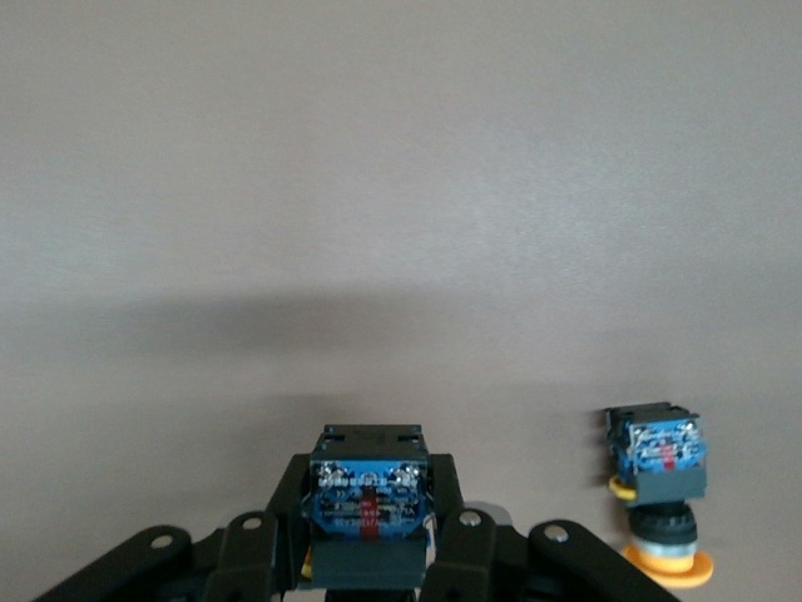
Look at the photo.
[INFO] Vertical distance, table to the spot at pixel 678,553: 2.9 centimetres.
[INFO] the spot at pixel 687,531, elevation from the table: 2.7 centimetres.
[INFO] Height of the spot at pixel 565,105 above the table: 0.0 centimetres.
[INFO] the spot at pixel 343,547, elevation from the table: 11.6 centimetres.
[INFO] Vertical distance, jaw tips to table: 7.9 centimetres.
